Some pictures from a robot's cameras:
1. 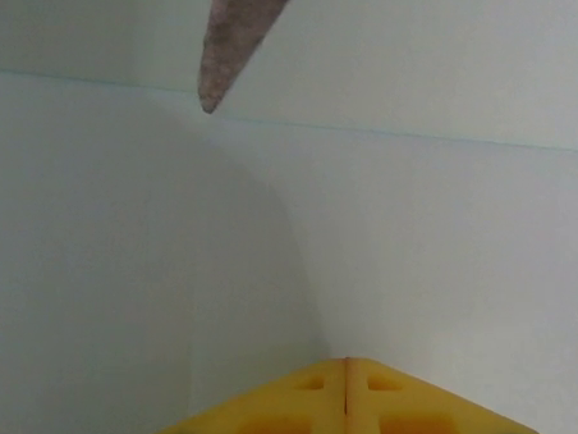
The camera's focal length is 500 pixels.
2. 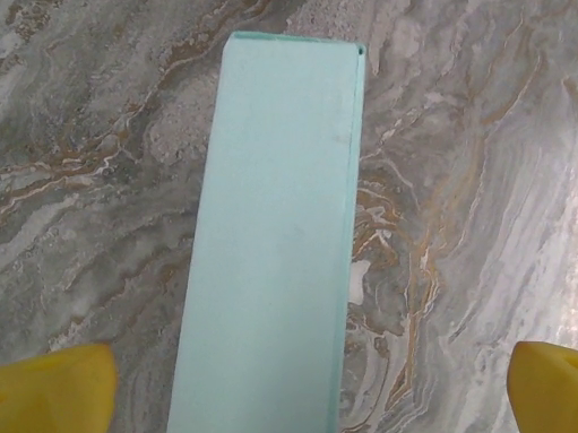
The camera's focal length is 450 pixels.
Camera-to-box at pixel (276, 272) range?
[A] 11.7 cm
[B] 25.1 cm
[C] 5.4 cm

[A]

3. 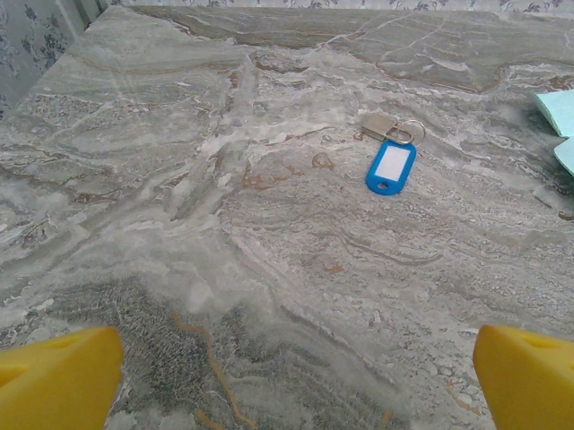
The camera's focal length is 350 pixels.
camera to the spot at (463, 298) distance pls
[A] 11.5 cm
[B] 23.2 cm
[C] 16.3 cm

[C]

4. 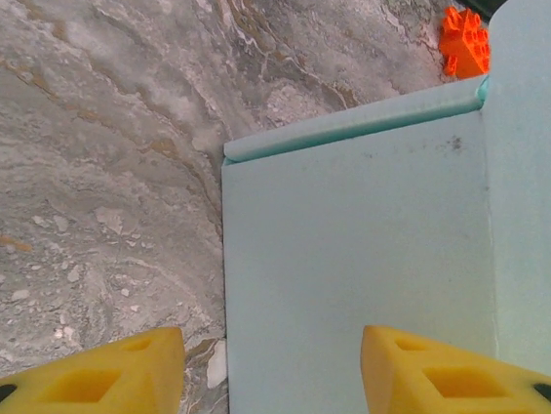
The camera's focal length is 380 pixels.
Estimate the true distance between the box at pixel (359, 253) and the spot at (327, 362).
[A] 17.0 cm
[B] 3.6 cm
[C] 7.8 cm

[B]

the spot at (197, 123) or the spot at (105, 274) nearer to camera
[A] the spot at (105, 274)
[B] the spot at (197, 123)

[A]

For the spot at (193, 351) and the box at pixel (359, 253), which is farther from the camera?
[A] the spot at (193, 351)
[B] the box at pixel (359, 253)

[A]

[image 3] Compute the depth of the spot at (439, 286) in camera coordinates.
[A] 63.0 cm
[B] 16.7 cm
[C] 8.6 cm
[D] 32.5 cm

[B]

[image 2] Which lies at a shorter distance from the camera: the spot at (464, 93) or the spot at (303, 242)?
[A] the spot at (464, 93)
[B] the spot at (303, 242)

[B]

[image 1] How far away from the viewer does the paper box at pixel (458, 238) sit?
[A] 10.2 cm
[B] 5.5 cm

[A]

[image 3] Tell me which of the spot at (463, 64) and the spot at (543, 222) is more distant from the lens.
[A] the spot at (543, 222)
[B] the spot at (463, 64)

[B]

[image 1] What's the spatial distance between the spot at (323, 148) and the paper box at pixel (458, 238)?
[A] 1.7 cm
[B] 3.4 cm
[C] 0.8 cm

[B]

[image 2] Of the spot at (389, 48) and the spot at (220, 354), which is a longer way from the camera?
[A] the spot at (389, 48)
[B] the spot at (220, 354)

[A]

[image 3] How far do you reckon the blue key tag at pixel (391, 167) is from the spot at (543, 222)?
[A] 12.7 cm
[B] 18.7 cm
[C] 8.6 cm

[C]

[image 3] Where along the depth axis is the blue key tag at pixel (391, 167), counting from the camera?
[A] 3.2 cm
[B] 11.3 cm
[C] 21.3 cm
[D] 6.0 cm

[C]

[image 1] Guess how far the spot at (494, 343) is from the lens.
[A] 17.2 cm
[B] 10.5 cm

[B]

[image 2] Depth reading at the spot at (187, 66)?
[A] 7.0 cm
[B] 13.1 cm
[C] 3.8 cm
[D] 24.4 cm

[D]

